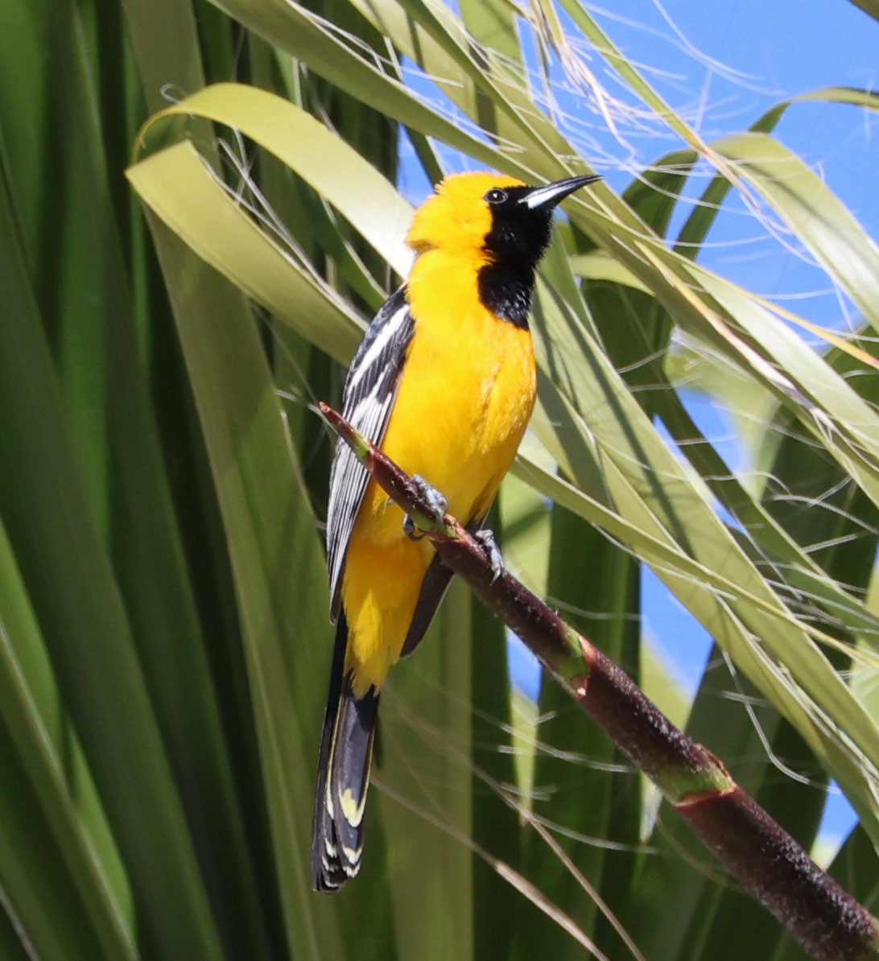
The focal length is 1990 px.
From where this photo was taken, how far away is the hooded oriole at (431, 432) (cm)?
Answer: 46.3 centimeters
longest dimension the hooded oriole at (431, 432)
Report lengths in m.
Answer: 0.175 meters
